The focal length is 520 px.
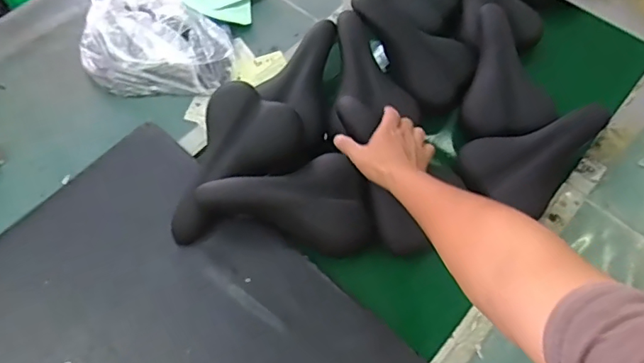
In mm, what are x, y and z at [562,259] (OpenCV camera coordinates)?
(196, 63, 417)

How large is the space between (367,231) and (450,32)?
473mm

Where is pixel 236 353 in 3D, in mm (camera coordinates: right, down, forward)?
(-117, 236, 722)

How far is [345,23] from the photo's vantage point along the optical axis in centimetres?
90.6

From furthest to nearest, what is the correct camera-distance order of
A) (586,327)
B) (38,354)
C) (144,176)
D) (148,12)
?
(148,12), (144,176), (38,354), (586,327)

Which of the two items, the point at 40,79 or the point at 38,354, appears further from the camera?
the point at 40,79

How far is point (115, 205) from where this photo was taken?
0.840 metres

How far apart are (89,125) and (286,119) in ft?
1.252

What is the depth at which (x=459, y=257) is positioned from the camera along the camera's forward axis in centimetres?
50.8

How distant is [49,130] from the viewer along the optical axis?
36.35 inches

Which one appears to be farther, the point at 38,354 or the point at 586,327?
the point at 38,354

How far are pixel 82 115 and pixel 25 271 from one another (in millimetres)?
289

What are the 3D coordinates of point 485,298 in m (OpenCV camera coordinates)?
(0.146, 0.104, 0.461)

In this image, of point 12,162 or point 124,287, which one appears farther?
point 12,162

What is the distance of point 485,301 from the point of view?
0.462 m

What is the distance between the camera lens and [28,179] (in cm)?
87.9

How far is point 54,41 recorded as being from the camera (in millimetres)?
1059

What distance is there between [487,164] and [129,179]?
23.25 inches

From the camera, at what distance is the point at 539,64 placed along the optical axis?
0.980m

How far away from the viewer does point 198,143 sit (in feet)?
3.003

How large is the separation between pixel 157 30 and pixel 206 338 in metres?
0.569

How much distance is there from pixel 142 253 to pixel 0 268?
0.719 ft

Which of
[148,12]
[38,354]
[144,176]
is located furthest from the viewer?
[148,12]
